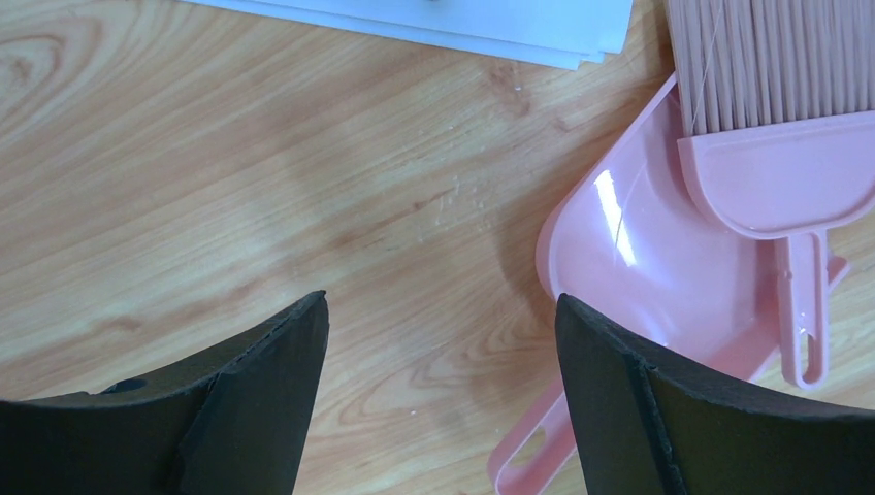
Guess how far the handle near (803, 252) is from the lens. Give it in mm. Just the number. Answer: 213
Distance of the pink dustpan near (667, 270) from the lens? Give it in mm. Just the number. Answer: 230
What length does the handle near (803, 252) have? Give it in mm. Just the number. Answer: 78
